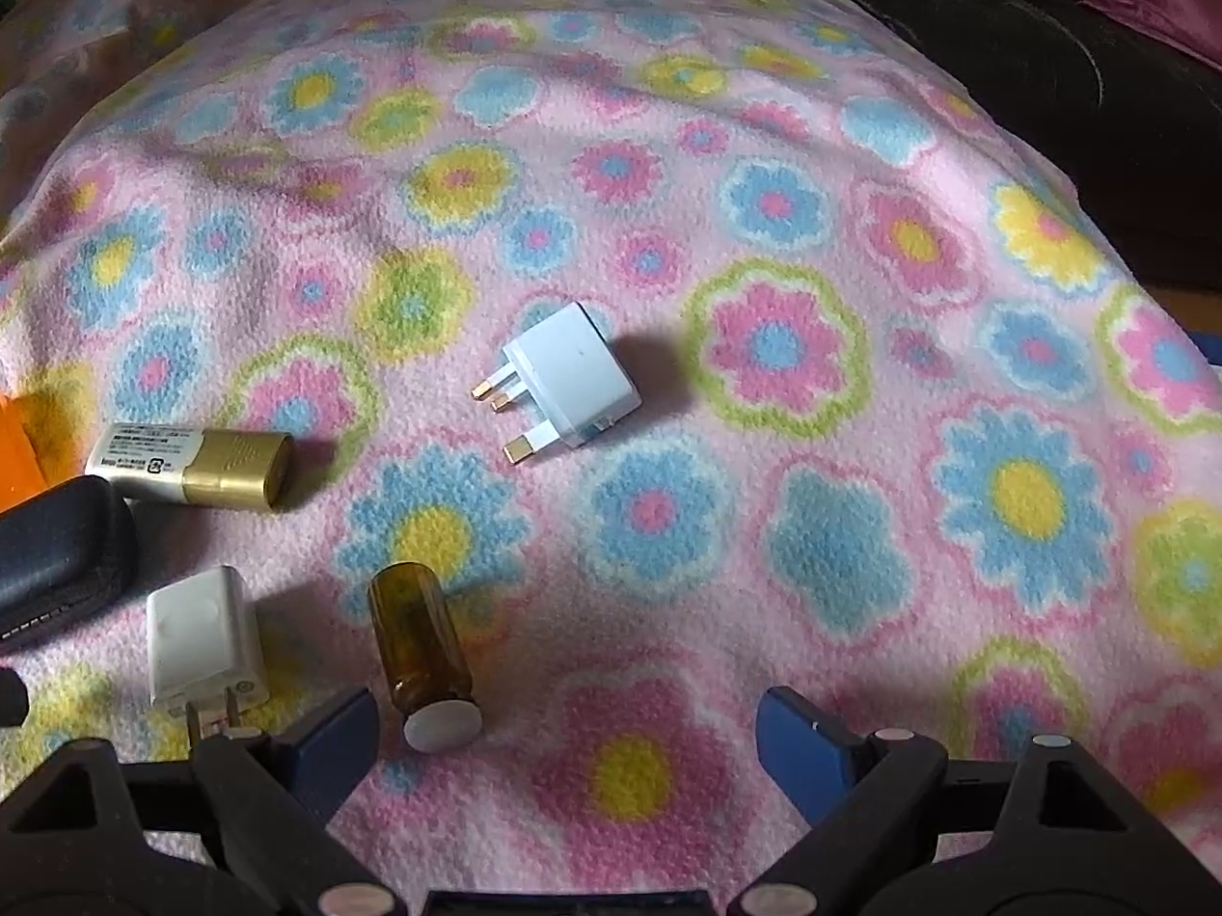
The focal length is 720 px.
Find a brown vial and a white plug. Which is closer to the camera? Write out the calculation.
Brown vial: at (416, 638), depth ≈ 17.8 cm
White plug: at (560, 360), depth ≈ 21.5 cm
Compare the depths: 17.8 < 21.5
Answer: brown vial
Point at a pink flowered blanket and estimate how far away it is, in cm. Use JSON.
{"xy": [925, 472], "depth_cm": 20.7}
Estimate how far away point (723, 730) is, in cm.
16.6
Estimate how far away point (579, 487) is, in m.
0.227
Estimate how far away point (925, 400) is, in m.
0.222
